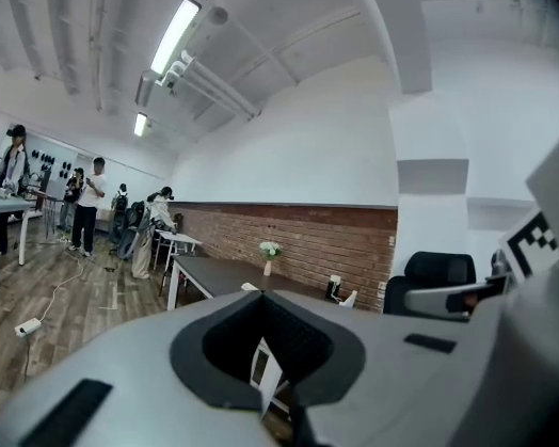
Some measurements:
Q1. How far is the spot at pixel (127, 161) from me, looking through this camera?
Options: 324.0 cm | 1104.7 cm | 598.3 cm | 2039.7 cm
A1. 324.0 cm

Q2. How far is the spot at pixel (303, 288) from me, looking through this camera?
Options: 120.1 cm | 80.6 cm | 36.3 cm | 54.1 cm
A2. 120.1 cm

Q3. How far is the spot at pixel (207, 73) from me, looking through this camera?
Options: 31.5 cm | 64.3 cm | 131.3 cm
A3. 131.3 cm

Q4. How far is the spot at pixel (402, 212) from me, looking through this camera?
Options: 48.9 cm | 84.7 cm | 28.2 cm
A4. 84.7 cm

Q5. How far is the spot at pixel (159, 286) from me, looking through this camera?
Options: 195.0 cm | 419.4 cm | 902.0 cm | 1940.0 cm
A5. 195.0 cm

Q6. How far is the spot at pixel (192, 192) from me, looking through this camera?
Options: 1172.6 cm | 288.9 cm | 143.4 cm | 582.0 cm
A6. 288.9 cm

